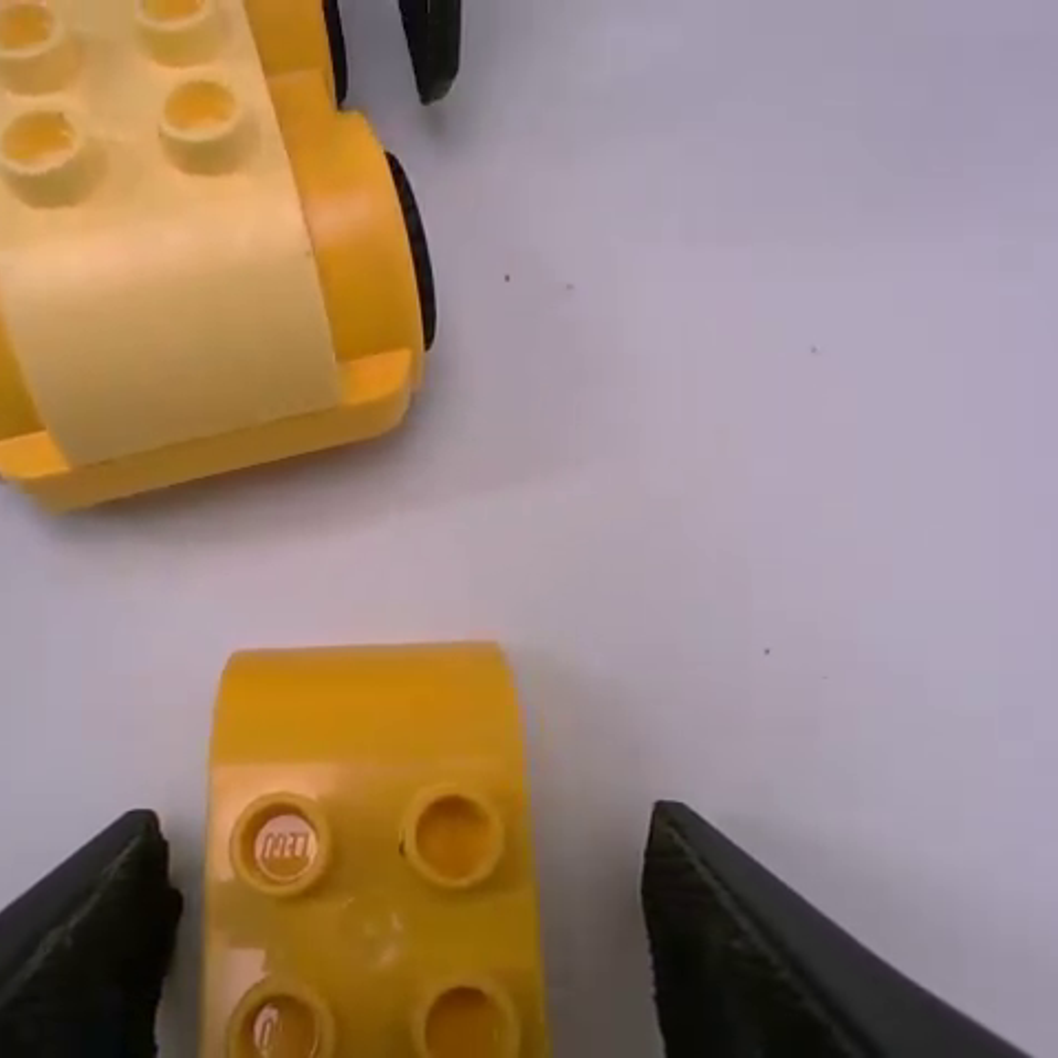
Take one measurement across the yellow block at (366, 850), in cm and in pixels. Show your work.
Physical span ≈ 3.0 cm
Opposite edges: (206, 850), (532, 850)
Span in the image = 532 − 206 = 326 px
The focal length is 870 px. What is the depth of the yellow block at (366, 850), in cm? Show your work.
Distance = focal length × physical span / span in the image = 870 × 3.0 / 326 = 8.0 cm
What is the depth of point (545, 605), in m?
0.113
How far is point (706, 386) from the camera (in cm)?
12.4
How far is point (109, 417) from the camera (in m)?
0.093
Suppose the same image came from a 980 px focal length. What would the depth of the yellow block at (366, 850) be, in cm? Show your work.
Distance = focal length × physical span / span in the image = 980 × 3.0 / 326 = 9.0 cm
